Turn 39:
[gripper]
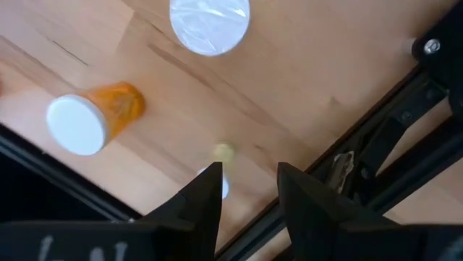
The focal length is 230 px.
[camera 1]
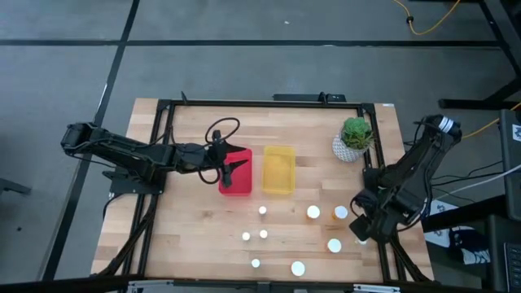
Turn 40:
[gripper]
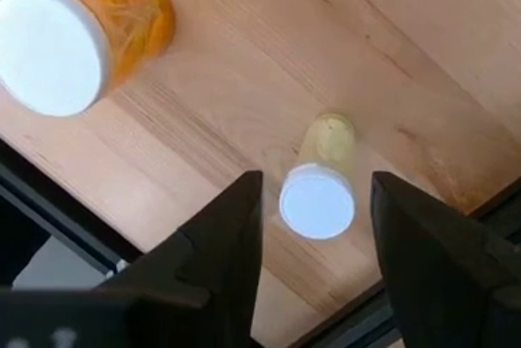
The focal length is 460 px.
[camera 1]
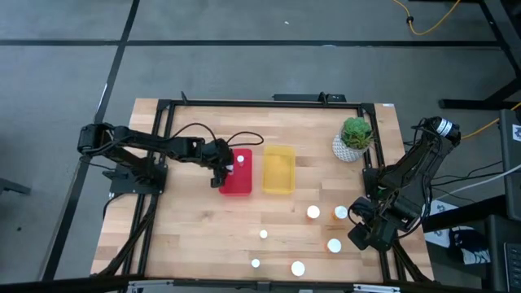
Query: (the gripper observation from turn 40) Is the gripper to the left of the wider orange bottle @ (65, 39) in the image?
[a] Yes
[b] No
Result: b
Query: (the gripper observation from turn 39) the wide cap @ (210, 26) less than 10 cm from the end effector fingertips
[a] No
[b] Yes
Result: b
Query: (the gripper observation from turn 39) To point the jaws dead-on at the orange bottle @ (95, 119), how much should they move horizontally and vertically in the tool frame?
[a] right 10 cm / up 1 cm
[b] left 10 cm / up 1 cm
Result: b
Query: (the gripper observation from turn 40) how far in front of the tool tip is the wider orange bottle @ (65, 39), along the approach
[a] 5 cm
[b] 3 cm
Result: a
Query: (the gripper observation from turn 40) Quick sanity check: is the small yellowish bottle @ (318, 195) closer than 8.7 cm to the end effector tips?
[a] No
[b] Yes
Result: b
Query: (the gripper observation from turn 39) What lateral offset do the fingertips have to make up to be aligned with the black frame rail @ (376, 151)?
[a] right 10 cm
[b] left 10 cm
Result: a
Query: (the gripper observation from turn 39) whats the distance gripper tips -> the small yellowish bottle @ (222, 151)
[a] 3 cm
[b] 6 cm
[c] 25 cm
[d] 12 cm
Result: d
